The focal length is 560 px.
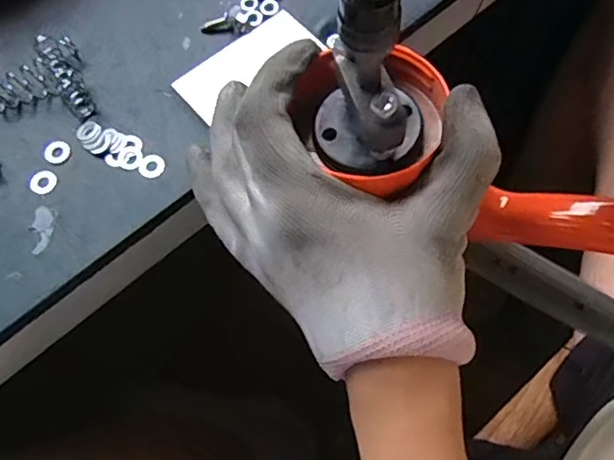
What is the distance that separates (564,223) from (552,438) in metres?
0.28

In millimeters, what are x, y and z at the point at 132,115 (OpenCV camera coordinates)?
(-89, -59, 288)

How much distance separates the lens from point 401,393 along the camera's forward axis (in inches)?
8.11

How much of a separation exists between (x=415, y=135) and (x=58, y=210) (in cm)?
16.9

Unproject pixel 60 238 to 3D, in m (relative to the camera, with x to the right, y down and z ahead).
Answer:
(-0.115, 0.004, 0.262)

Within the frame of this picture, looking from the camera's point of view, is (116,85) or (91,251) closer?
(91,251)

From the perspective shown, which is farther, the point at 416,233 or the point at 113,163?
the point at 113,163

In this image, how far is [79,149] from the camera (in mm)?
279

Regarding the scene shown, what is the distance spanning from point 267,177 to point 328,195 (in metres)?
0.02

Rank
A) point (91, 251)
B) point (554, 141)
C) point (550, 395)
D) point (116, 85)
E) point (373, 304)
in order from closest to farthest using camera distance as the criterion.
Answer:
point (373, 304) → point (91, 251) → point (116, 85) → point (550, 395) → point (554, 141)

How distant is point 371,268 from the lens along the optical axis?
200 millimetres

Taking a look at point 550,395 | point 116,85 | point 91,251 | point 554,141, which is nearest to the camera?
point 91,251

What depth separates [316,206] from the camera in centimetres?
20.0

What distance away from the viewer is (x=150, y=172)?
273 mm

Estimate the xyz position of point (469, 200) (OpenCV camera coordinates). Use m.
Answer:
(0.058, -0.010, 0.201)

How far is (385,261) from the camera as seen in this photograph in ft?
0.66

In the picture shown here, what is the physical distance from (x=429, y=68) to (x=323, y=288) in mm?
95

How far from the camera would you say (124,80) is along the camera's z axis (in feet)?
0.97

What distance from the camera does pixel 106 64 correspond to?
30.0cm

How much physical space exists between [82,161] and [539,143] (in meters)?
0.47

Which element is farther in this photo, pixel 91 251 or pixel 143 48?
pixel 143 48

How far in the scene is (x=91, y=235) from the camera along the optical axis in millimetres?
262
